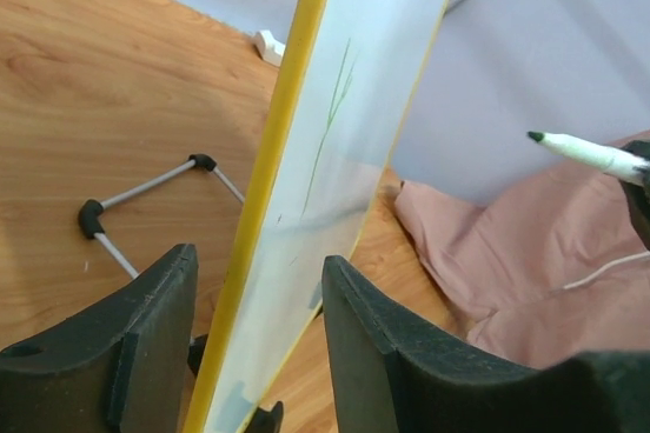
The TCP must translate sideways to align with the marker seen at (607, 158), by 0.126 m right.
To be level with the marker seen at (607, 158), the gripper must still advance 0.050 m.
